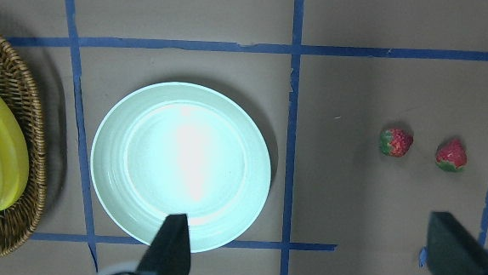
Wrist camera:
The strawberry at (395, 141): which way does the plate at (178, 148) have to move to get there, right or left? right
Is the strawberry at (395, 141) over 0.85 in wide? yes
